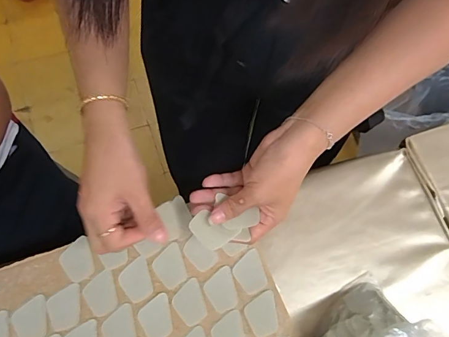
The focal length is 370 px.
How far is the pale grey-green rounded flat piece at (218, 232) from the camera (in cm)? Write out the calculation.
Edge pixels: (192, 217), (232, 240)
Actual size ≈ 4.8 cm
Apparent size = sqrt((232 - 192)^2 + (240 - 217)^2) = 46 px
Depth = focal length * actual size / apparent size = 370 * 4.8 / 46 = 38.6 cm
